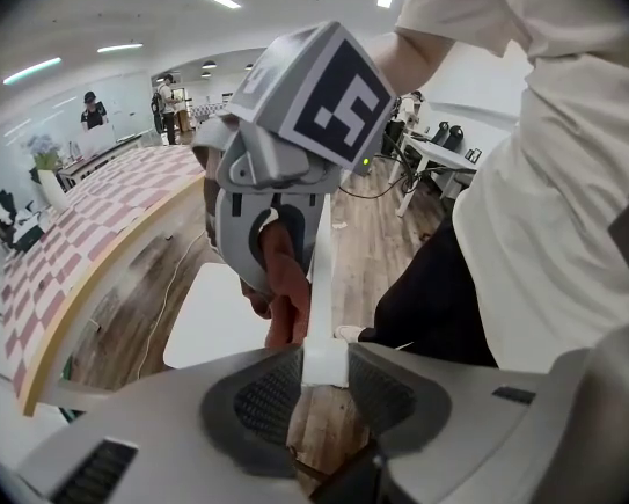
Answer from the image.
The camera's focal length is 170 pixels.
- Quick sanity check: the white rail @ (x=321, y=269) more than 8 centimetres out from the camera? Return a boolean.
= true
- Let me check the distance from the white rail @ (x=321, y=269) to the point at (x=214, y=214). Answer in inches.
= 3.6
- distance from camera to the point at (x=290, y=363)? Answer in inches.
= 3.7
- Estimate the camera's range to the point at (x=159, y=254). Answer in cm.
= 111.3
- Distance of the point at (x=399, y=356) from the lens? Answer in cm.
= 8.1
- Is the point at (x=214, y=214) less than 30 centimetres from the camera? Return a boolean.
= true
